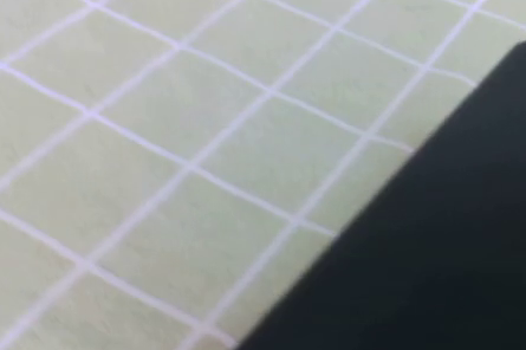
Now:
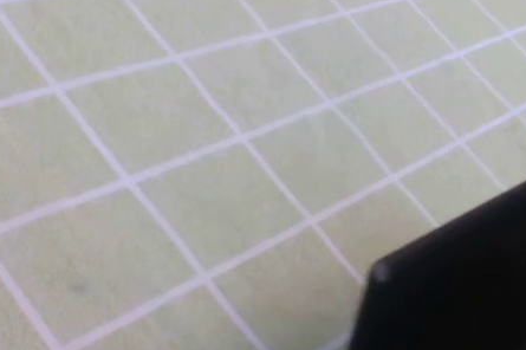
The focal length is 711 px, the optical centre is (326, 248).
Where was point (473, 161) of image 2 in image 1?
[354, 39]
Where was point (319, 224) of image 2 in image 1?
[199, 165]
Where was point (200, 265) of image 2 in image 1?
[77, 254]
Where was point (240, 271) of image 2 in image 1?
[123, 243]
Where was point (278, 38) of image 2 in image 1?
[106, 5]
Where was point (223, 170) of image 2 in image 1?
[79, 153]
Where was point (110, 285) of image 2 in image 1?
out of view
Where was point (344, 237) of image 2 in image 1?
[230, 167]
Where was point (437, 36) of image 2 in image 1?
out of view
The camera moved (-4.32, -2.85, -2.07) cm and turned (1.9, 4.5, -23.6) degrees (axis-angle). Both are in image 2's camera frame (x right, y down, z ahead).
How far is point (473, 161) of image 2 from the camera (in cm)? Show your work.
Match in image 1: (354, 39)
Lens distortion: small
With the camera's turn undone = (354, 39) rotated by (-1.9, -4.5, 23.6) degrees = (375, 82)
Disparity in x = 375 - 473 = -98 px
Pixels from centre = 375 - 326 = 49 px
Depth = (focal length × move right - pixels from centre × move ahead) / disparity = (711 × (-4.32) - 49 × (-2.07)) / (-98) = (-3071.52 - (-101.43)) / (-98) = -2970.09 / (-98) = 30.3 cm
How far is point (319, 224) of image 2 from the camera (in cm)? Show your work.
Match in image 1: (199, 165)
Lens distortion: small
With the camera's turn undone = (199, 165) rotated by (-1.9, -4.5, 23.6) degrees = (183, 131)
Disparity in x = 183 - 319 = -136 px
Pixels from centre = 183 - 326 = -143 px
Depth = (focal length × move right - pixels from centre × move ahead) / disparity = (711 × (-4.32) - (-143) × (-2.07)) / (-136) = (-3071.52 - 296.01) / (-136) = -3367.53 / (-136) = 24.8 cm
